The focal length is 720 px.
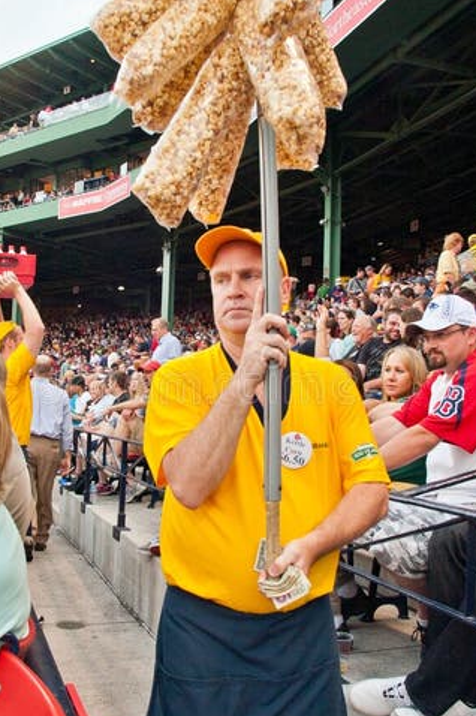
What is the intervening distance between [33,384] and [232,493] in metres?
5.71

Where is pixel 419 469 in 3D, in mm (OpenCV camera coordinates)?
(1067, 661, 4295)

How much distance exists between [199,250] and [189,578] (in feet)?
2.87

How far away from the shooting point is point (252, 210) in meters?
26.1

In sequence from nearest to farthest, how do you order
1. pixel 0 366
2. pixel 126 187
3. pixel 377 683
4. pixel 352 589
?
pixel 377 683 → pixel 0 366 → pixel 352 589 → pixel 126 187

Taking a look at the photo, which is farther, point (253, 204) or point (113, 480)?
point (253, 204)

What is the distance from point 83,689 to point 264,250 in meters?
3.18

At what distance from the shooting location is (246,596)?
1758 mm

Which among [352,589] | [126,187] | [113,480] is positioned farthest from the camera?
[126,187]

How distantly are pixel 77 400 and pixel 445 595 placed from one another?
10.8 meters

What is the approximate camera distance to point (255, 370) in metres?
1.60

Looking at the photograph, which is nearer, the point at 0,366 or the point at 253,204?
the point at 0,366

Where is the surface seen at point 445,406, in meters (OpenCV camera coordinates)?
(0.90, 0.21, 3.18)

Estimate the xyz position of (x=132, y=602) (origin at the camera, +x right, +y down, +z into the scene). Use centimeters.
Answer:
(-79, 183, 530)

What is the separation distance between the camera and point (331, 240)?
713 inches

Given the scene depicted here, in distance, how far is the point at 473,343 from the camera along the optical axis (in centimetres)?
341

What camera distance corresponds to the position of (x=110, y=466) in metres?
7.83

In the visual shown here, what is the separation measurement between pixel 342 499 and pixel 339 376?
334mm

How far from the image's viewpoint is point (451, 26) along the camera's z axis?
47.5ft

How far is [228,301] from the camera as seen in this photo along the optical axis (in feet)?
6.39

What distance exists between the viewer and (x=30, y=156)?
31.1 meters

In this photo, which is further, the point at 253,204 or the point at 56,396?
the point at 253,204

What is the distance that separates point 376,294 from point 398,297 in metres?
4.37
